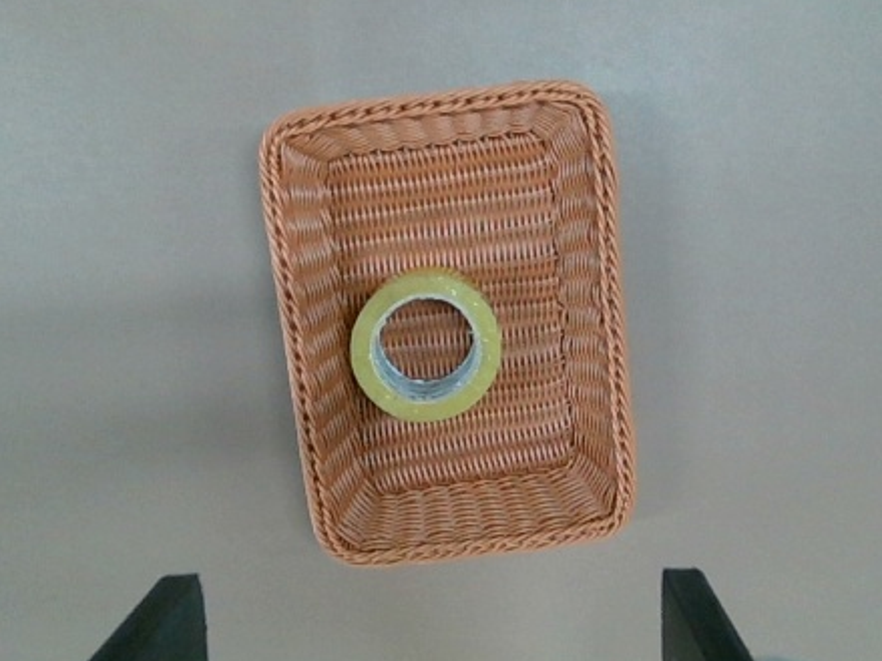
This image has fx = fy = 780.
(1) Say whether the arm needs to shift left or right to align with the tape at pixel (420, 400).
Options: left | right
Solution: left
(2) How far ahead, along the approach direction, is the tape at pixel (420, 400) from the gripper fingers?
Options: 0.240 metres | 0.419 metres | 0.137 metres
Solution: 0.419 metres
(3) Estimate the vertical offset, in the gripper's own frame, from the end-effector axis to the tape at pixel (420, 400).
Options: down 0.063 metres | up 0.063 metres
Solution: down 0.063 metres
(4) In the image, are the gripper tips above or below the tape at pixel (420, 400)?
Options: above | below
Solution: below
